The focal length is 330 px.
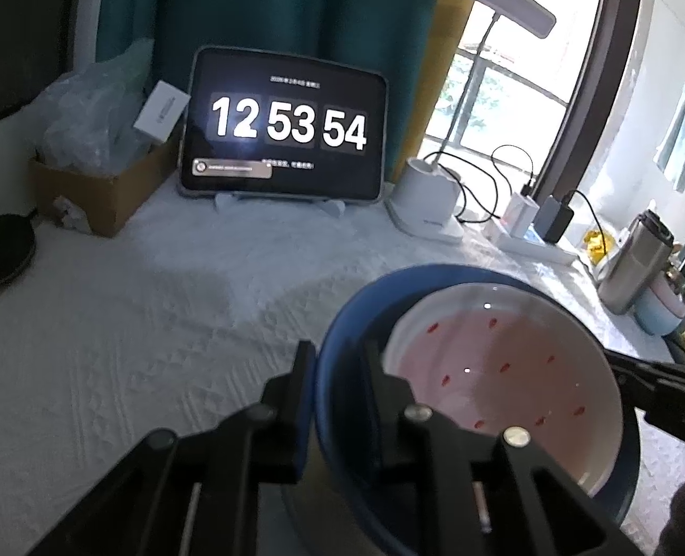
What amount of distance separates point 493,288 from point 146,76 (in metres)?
0.351

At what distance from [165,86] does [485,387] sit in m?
0.340

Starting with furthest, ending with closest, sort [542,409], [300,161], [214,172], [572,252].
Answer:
[572,252]
[300,161]
[214,172]
[542,409]

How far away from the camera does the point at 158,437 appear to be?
65mm

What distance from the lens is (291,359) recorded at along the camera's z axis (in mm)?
218

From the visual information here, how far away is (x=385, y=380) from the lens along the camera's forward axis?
96mm

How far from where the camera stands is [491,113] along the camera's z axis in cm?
173.1

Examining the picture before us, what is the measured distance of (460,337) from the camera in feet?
0.524

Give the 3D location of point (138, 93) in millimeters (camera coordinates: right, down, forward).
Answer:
(-190, -173, 222)

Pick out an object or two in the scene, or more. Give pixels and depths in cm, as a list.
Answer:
- cardboard box (94, 184): 21.1 cm
- blue bowl (442, 274): 16.8 cm

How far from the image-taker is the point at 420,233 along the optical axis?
389 millimetres

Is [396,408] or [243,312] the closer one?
[396,408]

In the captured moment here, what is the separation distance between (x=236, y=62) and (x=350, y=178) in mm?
199

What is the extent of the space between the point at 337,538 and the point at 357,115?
412 millimetres

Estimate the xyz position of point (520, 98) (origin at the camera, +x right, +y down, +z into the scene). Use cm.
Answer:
(116.9, -115.7, 163.3)

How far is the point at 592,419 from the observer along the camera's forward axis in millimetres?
109

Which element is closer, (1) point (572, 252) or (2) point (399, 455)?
(2) point (399, 455)

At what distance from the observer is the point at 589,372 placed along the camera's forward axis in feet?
0.407
